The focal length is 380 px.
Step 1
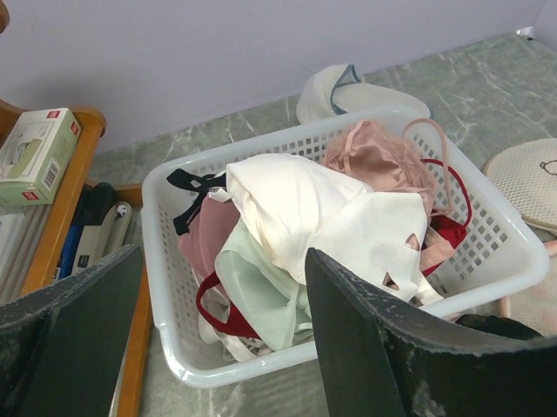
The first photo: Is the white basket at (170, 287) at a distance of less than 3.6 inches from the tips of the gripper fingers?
No

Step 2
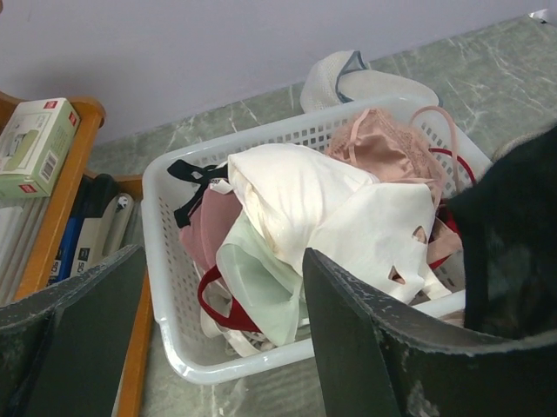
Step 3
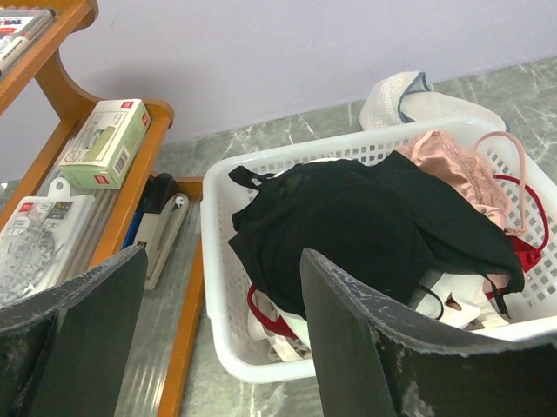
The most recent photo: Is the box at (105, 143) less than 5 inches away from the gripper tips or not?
No

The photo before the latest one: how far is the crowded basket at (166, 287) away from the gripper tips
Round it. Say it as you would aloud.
Eight inches

